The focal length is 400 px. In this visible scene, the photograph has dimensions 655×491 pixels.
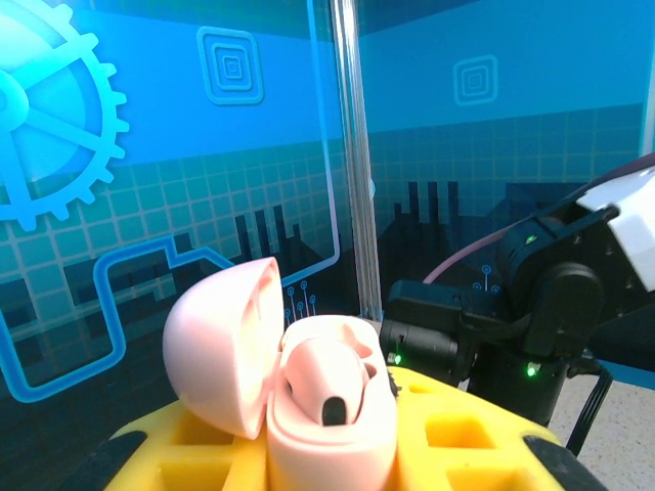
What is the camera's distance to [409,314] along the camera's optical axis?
270mm

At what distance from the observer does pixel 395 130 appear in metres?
0.811

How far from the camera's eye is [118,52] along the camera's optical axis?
1.702 feet

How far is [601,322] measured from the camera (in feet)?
0.744

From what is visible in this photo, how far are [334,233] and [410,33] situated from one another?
16.41 inches

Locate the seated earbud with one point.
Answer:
[331,394]

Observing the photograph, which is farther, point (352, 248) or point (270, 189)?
point (352, 248)

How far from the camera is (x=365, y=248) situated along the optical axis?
3.001 ft

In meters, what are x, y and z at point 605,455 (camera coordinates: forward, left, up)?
(0.475, -0.335, -0.254)

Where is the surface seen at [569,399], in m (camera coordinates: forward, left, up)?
(0.574, -0.353, -0.225)

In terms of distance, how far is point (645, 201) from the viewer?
21.0 cm

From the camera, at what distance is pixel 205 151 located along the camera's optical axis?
624 millimetres

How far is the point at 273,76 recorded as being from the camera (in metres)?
0.709

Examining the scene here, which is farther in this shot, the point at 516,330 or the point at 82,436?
the point at 82,436

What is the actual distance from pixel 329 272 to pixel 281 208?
194 millimetres

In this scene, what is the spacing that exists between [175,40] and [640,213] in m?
0.601

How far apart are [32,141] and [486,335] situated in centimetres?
52.1

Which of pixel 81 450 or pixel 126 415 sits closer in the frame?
pixel 81 450
